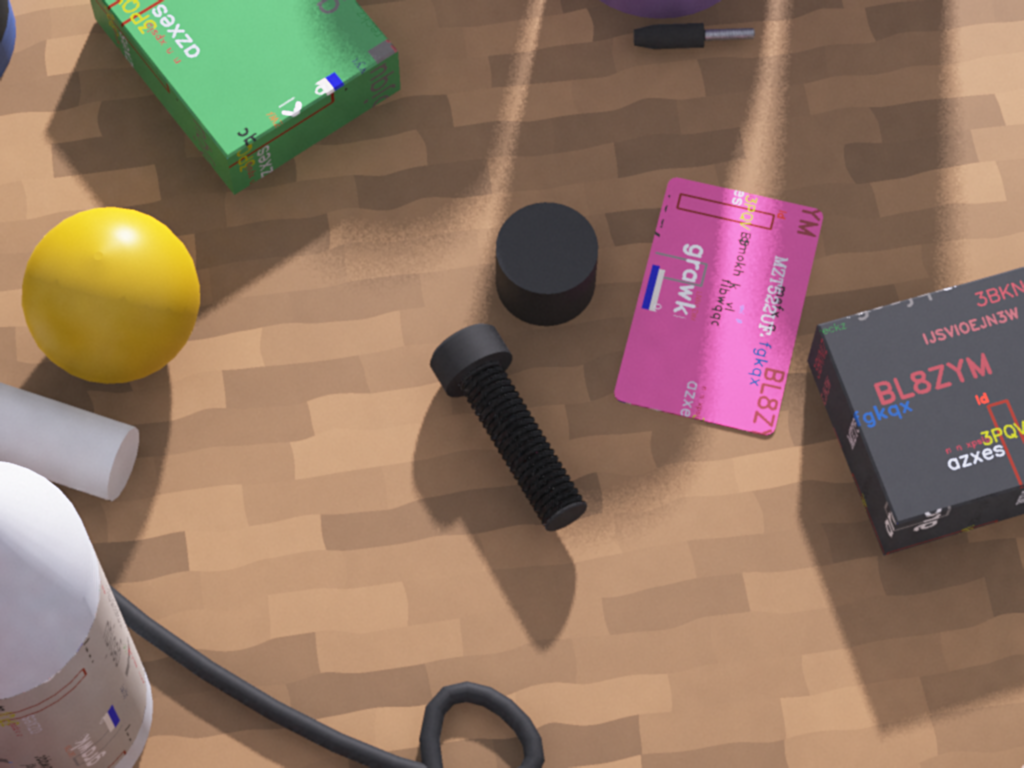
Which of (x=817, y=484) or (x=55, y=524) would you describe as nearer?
(x=55, y=524)

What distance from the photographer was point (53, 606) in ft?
2.123

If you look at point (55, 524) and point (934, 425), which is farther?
point (934, 425)

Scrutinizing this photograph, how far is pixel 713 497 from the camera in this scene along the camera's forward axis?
0.812 meters

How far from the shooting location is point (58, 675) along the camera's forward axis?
670 mm

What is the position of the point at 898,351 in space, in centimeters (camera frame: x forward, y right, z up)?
(80.1, 12.3, 1.0)

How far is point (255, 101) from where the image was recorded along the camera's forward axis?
0.840 metres

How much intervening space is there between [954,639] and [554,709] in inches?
5.07

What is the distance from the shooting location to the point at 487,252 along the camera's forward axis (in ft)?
2.781

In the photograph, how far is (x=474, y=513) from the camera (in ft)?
2.656

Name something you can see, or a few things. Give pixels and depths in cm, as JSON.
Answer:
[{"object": "bolt", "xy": [507, 420], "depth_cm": 80.3}, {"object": "card", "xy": [719, 306], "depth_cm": 83.9}]

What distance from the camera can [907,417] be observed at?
79.2cm

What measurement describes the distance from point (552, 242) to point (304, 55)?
0.356 feet

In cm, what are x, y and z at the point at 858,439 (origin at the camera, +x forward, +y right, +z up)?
(79.5, 11.0, -1.8)

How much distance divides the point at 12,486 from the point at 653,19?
13.33 inches

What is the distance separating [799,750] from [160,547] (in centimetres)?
21.2

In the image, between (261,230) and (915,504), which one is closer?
(915,504)

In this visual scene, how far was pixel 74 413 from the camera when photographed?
2.618 feet
